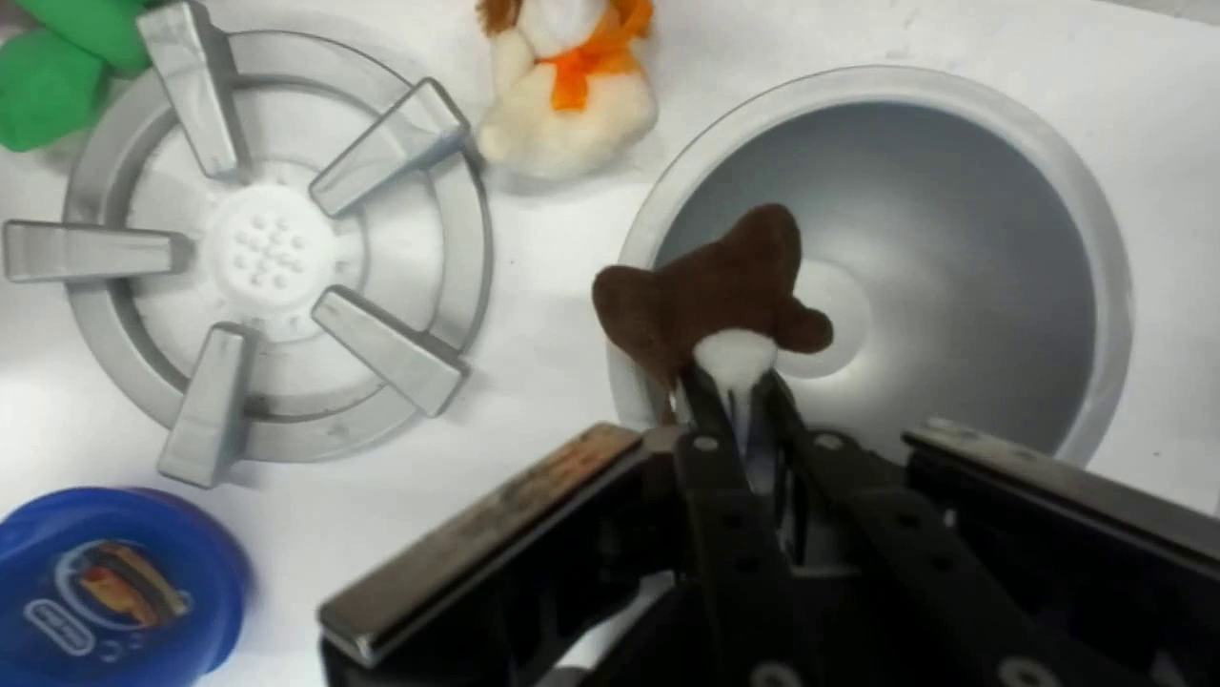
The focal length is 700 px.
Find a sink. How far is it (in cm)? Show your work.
Position in the image: (982, 239)
Opposite edges: (734, 108), (1109, 424)
Size in pixels = sqrt((1109 - 734)**2 + (424 - 108)**2) = 490 px
Physical size ~ 14.8 cm
Depth = focal length * physical size / size in pixels = 700 * 14.8 / 490 = 21.1 cm
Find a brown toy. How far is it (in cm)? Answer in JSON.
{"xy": [714, 285], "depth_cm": 17.4}
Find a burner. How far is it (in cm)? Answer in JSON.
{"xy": [268, 248], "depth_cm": 21.4}
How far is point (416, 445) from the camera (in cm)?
23.8
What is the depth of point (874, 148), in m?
0.231
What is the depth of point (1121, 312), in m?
0.209
